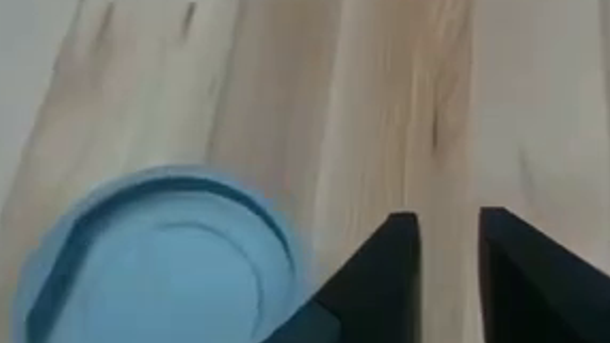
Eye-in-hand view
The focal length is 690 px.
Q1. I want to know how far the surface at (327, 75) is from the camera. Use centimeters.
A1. 21.7 centimeters

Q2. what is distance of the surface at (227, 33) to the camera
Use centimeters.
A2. 22.6 centimeters

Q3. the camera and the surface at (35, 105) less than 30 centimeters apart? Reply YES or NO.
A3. YES

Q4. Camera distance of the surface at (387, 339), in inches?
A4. 2.6 inches

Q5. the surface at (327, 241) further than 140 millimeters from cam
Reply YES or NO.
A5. YES

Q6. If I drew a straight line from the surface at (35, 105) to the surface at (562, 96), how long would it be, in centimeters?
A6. 16.3 centimeters

